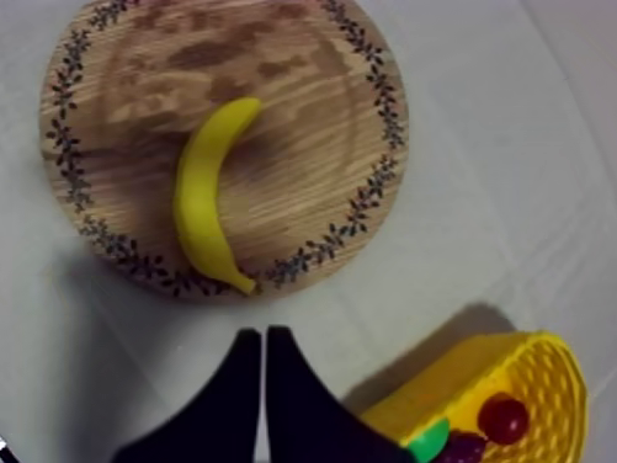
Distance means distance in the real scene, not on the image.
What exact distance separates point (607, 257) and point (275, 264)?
406 mm

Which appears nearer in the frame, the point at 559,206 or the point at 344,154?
the point at 344,154

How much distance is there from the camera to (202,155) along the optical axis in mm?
327

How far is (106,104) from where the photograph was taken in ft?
1.112

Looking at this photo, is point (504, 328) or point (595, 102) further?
point (595, 102)

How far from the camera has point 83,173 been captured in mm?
329

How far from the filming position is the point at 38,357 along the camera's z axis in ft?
1.056

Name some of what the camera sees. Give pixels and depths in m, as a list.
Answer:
- basket [544, 371]: 0.392 m
- board [310, 112]: 0.387 m
- banana [203, 202]: 0.327 m

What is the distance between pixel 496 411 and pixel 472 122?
0.923ft

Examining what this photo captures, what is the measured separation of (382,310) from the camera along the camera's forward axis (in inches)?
15.92

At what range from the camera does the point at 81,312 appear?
333mm

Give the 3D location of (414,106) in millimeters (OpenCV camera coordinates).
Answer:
(97, -113, 417)

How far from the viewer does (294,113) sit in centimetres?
38.3

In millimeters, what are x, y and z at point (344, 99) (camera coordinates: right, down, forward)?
(31, -112, 394)

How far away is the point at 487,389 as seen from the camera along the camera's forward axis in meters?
0.439

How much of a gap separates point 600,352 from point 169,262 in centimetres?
49.8

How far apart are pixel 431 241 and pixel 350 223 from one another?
0.282 ft

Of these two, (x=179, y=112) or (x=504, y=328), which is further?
(x=504, y=328)
